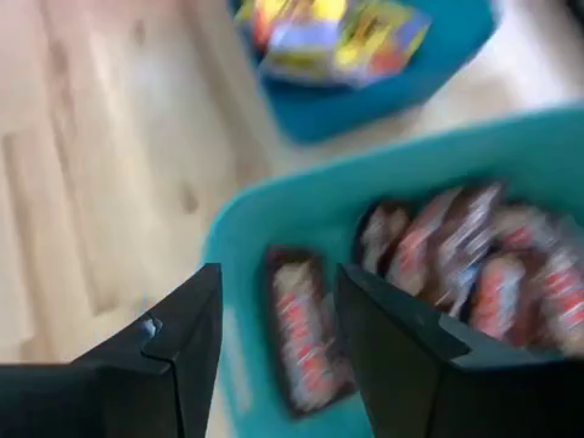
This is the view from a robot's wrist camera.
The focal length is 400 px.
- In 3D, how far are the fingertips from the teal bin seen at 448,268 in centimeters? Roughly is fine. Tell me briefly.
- About 12 centimeters.
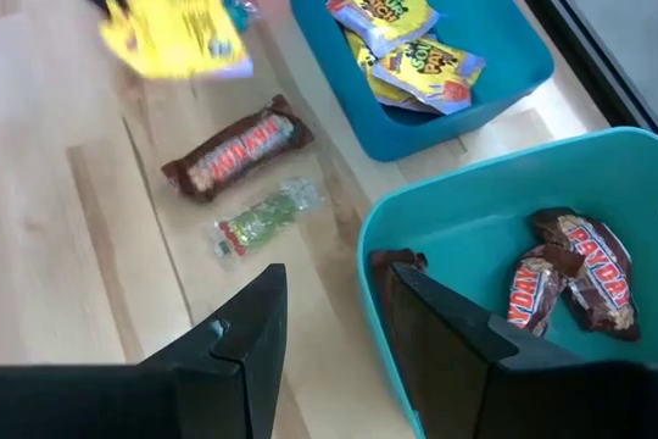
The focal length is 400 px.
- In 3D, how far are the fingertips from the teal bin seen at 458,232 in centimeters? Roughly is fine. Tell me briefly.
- About 20 centimeters.
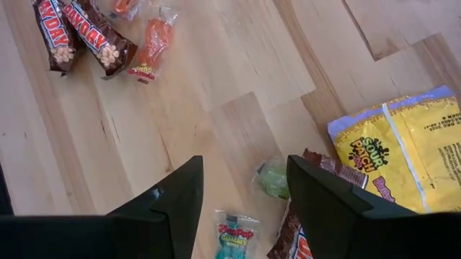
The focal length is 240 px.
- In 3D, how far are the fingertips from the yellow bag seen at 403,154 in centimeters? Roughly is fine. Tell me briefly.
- About 11 centimeters.
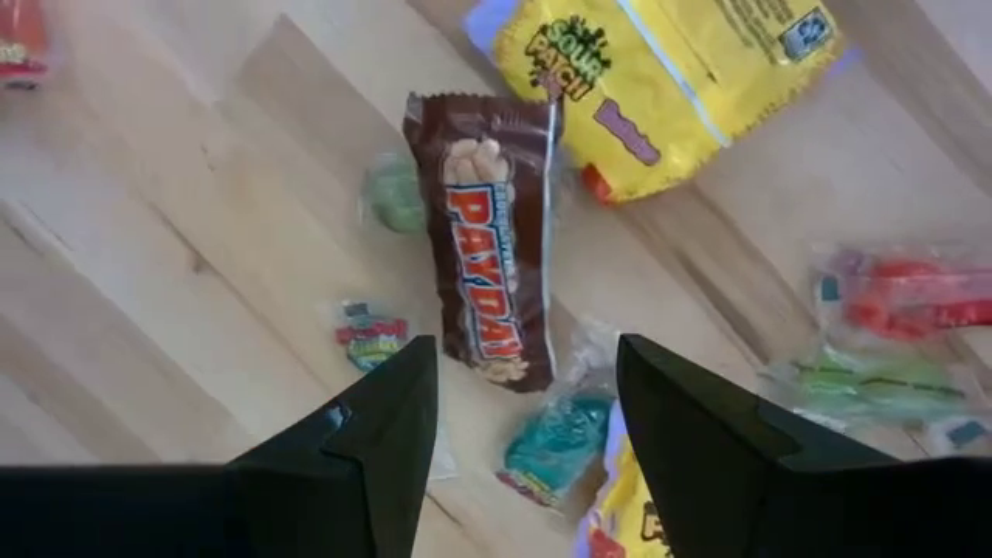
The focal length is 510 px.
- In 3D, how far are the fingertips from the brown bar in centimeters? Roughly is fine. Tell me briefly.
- About 4 centimeters.
